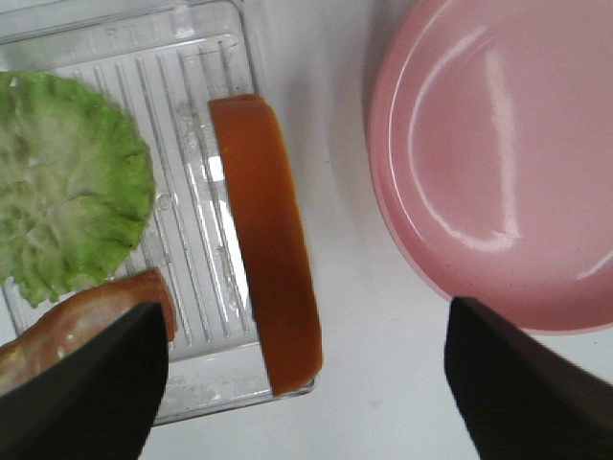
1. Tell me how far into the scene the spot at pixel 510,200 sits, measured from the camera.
10.5 in
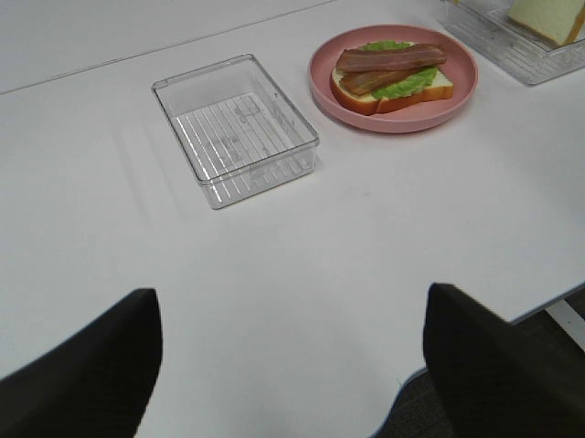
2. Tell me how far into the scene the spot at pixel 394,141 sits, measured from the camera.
20.7 in
